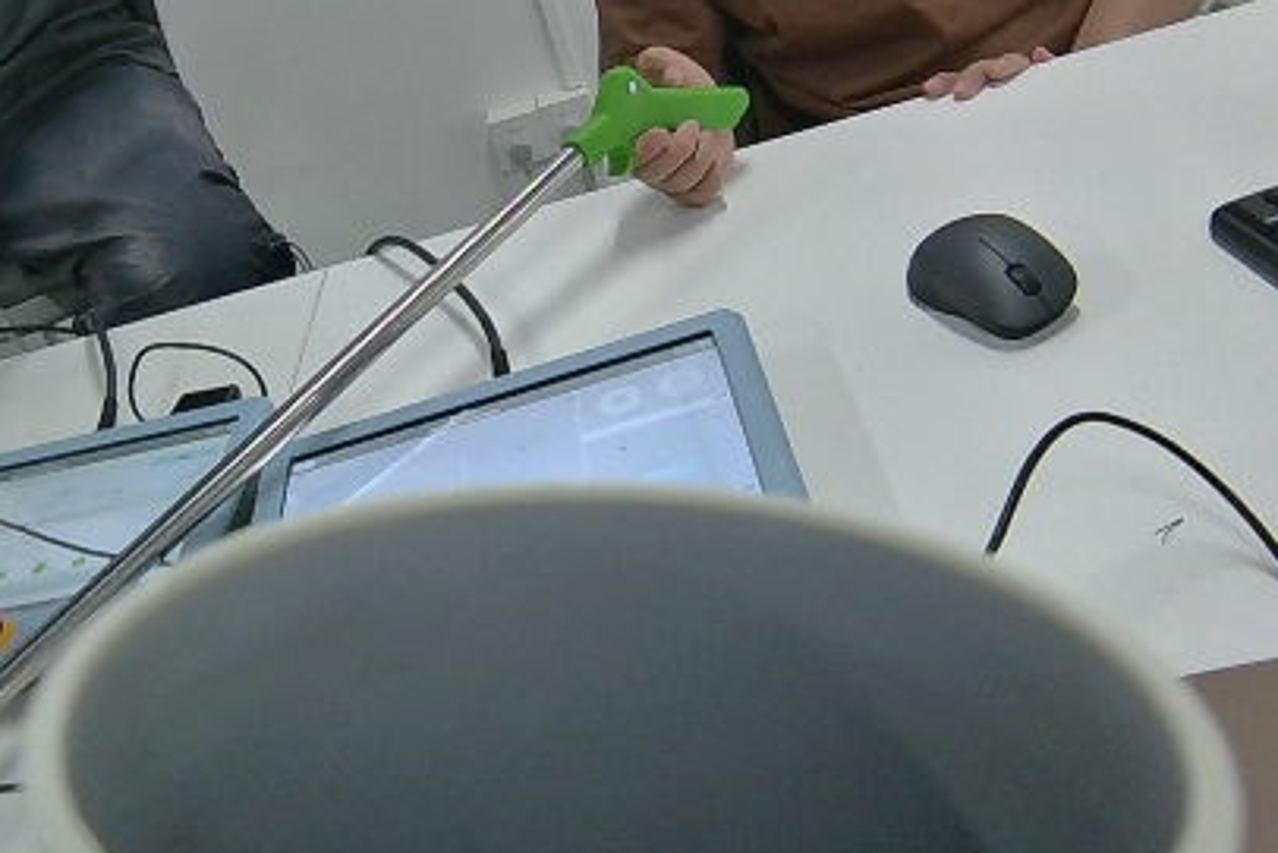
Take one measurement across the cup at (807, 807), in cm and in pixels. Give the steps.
True size: about 8.7 cm
Opposite edges: (36, 807), (1238, 807)
Apparent size = 1238 - 36 = 1202 px
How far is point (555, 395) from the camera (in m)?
0.83
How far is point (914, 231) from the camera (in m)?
0.91
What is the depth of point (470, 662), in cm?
14.8
